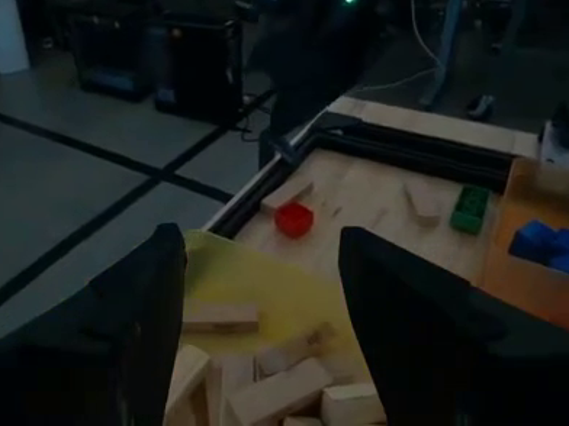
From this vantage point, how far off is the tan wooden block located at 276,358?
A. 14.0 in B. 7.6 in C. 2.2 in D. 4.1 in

A. 14.0 in

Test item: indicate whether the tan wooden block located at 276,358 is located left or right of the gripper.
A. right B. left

A. right

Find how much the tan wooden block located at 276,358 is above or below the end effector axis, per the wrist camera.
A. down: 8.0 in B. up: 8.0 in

A. down: 8.0 in

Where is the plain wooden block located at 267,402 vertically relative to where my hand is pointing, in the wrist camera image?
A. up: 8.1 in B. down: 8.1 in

B. down: 8.1 in

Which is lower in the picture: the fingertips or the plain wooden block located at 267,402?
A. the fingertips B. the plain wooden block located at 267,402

B. the plain wooden block located at 267,402

